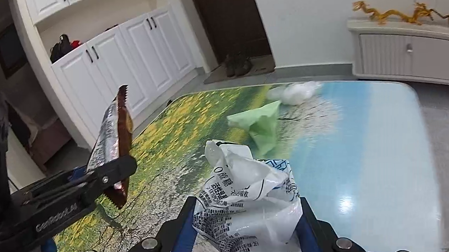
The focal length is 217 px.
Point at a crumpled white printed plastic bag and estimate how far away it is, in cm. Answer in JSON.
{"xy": [253, 208], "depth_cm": 9.8}
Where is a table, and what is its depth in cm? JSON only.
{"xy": [373, 156], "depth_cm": 22.5}
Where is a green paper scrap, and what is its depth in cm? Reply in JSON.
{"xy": [260, 124], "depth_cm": 29.0}
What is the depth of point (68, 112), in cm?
121.8
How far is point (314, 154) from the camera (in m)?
0.260
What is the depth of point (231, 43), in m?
2.235
